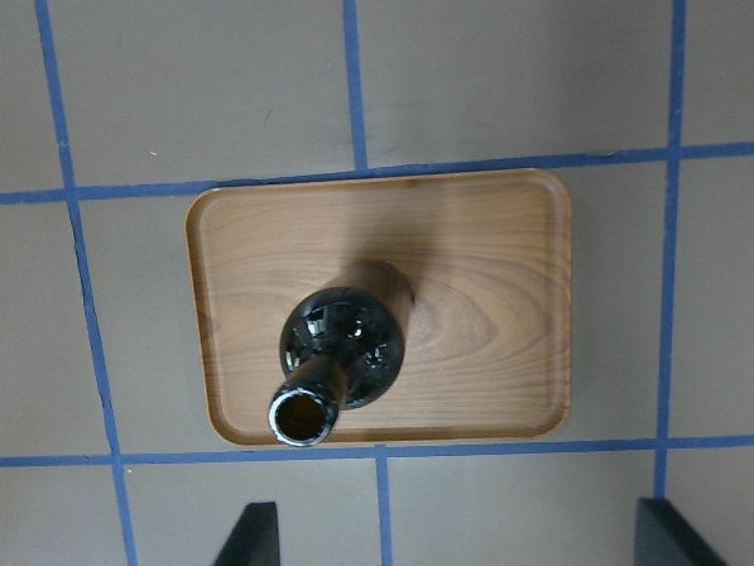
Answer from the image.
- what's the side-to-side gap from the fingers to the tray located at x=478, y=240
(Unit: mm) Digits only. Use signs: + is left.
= -44
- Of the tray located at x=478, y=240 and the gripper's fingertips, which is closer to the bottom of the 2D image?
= the gripper's fingertips
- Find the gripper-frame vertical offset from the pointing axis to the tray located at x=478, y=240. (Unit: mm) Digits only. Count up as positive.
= 76
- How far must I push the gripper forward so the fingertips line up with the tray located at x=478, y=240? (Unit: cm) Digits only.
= 32.2
